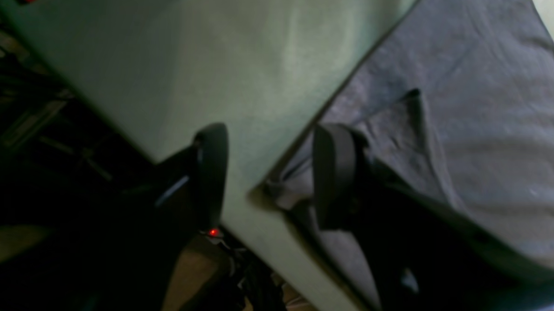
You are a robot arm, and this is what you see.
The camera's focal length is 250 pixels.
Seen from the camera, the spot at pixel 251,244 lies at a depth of 193 millimetres.
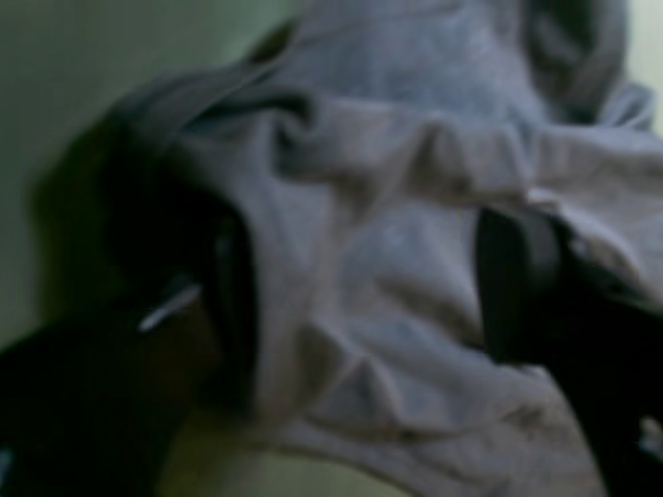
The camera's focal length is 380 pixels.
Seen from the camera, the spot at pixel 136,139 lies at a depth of 123 millimetres.
